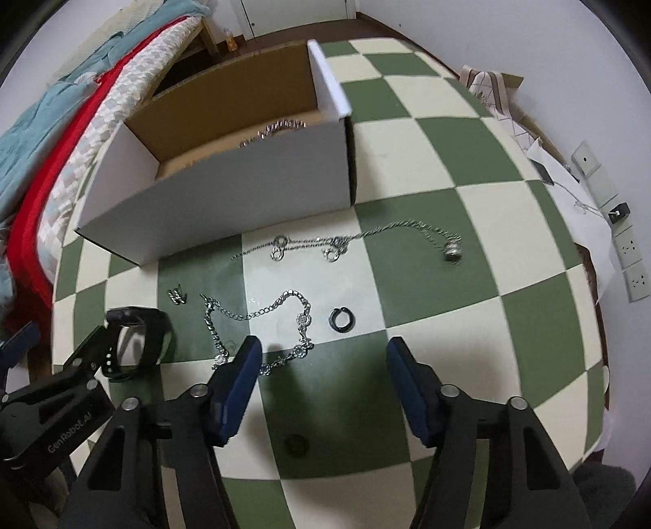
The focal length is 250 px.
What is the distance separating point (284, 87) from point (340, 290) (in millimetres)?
172

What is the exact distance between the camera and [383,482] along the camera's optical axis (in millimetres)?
104

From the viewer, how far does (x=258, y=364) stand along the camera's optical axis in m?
0.11

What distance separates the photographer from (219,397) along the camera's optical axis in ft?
0.24

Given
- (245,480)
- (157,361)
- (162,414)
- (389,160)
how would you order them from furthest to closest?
(389,160) > (157,361) > (245,480) > (162,414)

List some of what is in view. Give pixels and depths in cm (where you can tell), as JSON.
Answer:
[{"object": "glossy green-and-cream checked bench", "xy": [447, 171], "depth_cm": 15.6}, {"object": "silver link chain", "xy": [260, 325]}]

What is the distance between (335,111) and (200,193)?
0.08m

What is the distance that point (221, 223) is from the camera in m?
0.14

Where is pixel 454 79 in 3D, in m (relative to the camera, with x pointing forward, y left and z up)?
(0.195, -0.153, 0.232)

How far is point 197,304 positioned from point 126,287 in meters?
0.09

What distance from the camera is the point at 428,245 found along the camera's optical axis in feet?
0.47

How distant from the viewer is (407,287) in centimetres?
13.6

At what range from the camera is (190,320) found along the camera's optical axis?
147 mm

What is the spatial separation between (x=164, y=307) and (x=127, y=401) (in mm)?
106

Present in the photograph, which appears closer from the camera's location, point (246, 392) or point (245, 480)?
point (246, 392)

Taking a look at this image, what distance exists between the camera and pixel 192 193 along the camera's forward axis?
11.1 cm

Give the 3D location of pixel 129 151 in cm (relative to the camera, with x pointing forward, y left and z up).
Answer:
(15.1, 17.2, 11.1)

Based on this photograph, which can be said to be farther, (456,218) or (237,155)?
(456,218)
